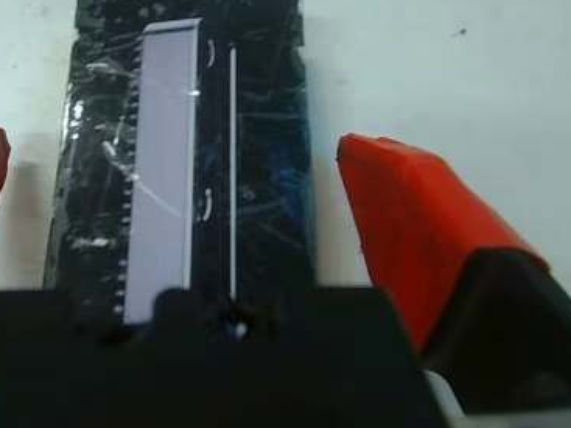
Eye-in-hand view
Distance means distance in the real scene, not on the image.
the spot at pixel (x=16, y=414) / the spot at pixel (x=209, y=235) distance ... 6.1cm.
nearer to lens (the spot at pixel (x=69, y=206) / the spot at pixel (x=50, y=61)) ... The spot at pixel (x=69, y=206).
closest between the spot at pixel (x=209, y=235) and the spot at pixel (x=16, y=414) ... The spot at pixel (x=16, y=414).
